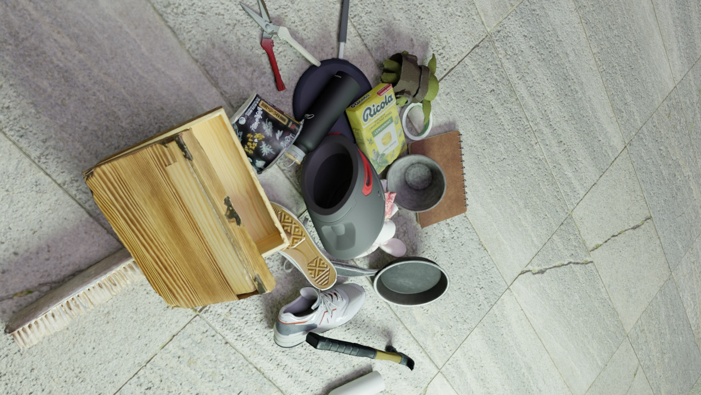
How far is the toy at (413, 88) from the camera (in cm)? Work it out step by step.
Opposite edges: (394, 54), (425, 125)
Actual span parallel to the image plane ≈ 18.2 cm
Span in the image = √((425 - 394)² + (125 - 54)²) = 77 px
Focal length ≈ 500 px
Depth = focal length × actual span / span in the image = 500 × 18.2 / 77 = 118.2 cm
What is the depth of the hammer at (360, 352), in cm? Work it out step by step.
Opposite edges: (306, 336), (413, 360)
Actual span parallel to the image plane ≈ 25.9 cm
Span in the image = √((413 - 306)² + (360 - 336)²) = 110 px
Depth = focal length × actual span / span in the image = 500 × 25.9 / 110 = 117.7 cm
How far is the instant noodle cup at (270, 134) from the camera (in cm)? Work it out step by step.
Opposite edges: (301, 122), (257, 173)
Actual span parallel to the image plane ≈ 13.3 cm
Span in the image = √((301 - 257)² + (173 - 122)²) = 67 px
Depth = focal length × actual span / span in the image = 500 × 13.3 / 67 = 99.3 cm
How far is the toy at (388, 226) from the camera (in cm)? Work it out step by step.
Opposite edges: (385, 179), (359, 258)
Actual span parallel to the image plane ≈ 19.7 cm
Span in the image = √((385 - 359)² + (258 - 179)²) = 83 px
Depth = focal length × actual span / span in the image = 500 × 19.7 / 83 = 118.7 cm
